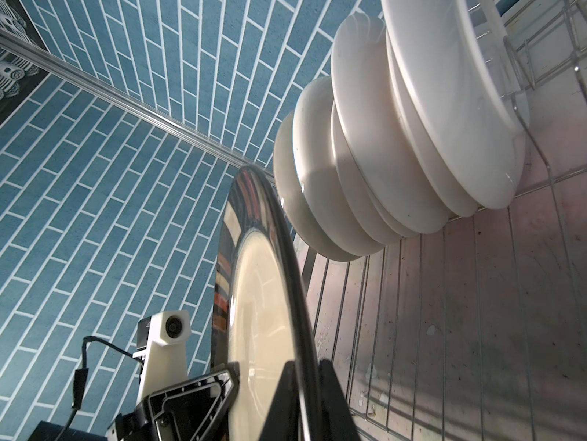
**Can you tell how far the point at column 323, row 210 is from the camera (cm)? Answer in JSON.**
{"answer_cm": 24.4}

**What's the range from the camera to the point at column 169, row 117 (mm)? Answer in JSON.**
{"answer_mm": 833}

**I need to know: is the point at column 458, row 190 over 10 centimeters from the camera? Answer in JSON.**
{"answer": true}

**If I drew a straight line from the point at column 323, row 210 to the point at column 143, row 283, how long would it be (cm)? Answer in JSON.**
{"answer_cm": 66.7}

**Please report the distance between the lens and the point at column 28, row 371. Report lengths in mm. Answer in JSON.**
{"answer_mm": 582}

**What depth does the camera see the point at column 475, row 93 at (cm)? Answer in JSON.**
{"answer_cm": 14.0}

